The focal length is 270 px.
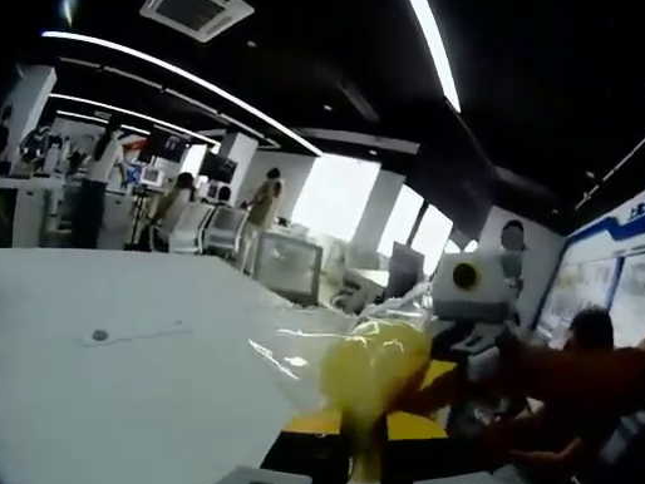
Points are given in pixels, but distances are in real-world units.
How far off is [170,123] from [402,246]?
21.743 ft

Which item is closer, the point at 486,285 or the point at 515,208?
the point at 486,285

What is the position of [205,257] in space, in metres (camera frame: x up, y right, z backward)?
(-0.055, -0.541, -1.137)

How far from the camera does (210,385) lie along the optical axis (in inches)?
15.15

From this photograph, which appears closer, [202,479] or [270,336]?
[202,479]

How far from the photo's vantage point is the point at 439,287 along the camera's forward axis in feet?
0.762

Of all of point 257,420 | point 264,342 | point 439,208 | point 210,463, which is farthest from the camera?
point 439,208

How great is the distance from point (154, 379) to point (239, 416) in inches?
6.26

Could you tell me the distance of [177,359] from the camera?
41.5 centimetres

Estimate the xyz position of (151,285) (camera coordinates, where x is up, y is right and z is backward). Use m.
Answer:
(-0.102, -0.510, -0.657)

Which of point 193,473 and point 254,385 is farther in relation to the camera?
point 254,385

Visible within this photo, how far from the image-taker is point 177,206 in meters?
2.194

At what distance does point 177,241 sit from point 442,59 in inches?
99.72

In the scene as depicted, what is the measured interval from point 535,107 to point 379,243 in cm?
322.9

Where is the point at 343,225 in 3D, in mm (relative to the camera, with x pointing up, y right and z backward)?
(303, 366, -4769)

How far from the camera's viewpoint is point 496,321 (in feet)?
0.677

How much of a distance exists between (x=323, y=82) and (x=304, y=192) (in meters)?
2.551

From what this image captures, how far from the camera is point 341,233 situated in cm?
475.1

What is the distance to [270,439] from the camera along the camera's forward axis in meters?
0.310

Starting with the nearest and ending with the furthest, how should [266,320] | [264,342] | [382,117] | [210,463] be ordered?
[210,463]
[264,342]
[266,320]
[382,117]

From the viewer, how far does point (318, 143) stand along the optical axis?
5058 mm

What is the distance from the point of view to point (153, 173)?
2624 mm

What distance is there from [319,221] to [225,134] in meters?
3.069
